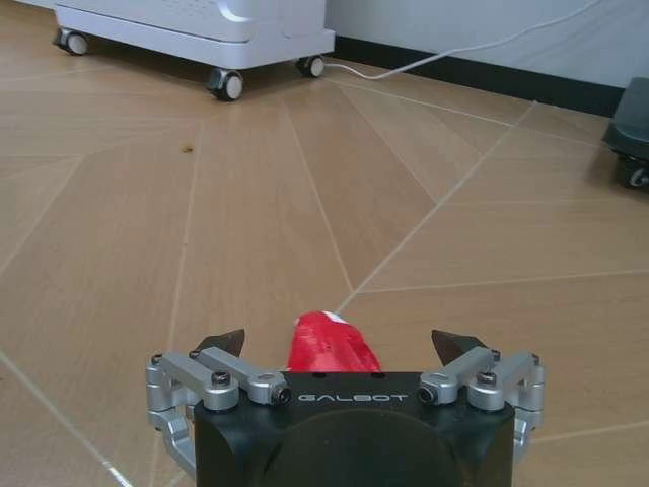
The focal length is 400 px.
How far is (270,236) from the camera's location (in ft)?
1.281

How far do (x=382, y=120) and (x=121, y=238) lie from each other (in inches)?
19.99

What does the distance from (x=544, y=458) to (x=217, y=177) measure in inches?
16.47

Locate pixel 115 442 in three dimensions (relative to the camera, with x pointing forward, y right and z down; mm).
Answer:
(218, -113, 109)

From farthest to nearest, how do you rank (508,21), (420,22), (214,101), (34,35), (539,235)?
(34,35) → (420,22) → (508,21) → (214,101) → (539,235)

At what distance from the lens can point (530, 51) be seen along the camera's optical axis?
0.872 metres

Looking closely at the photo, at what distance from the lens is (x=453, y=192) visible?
50.1 cm

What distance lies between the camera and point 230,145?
0.567 metres

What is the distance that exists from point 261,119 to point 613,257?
0.528 m

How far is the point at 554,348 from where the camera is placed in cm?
29.8

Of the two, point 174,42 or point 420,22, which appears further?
point 420,22

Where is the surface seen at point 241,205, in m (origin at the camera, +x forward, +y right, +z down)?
(0.436, -0.085, -0.044)

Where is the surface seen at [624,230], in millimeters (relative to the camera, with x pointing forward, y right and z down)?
(451, 350, -17)

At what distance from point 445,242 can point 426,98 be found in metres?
0.557

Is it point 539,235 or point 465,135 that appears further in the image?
point 465,135

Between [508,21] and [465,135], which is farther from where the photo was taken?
[508,21]

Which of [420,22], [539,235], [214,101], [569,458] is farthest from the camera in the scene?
[420,22]

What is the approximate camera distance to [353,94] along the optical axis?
2.733 feet

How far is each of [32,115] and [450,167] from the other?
63.5 cm

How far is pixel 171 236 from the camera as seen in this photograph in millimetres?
378

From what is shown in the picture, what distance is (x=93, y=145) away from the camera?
0.534 meters

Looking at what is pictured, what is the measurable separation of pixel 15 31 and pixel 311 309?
51.42 inches

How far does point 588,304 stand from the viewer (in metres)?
0.341
